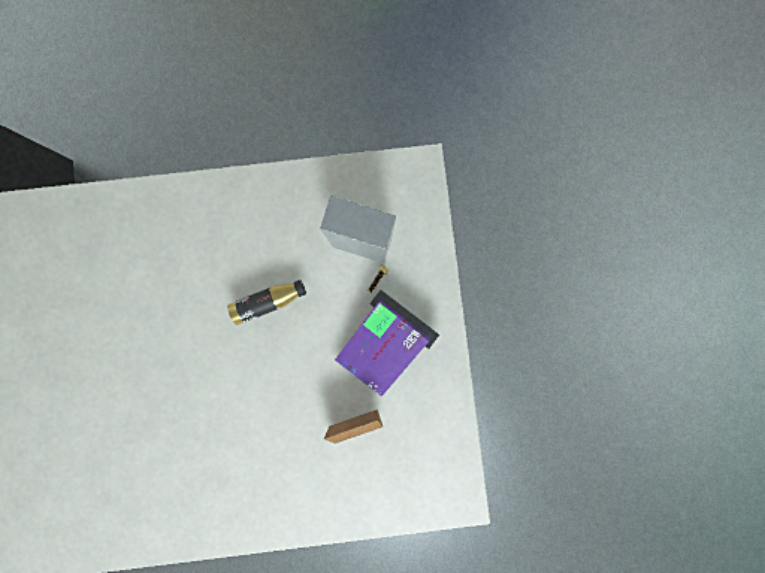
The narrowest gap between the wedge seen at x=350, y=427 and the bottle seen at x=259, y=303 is 9.3 in.
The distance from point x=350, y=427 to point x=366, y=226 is 13.6 in.
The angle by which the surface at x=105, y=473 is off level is 0°.
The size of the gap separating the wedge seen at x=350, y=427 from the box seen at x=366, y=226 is 10.8 in.
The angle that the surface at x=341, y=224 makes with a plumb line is 89°.
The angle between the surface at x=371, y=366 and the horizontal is 23°.
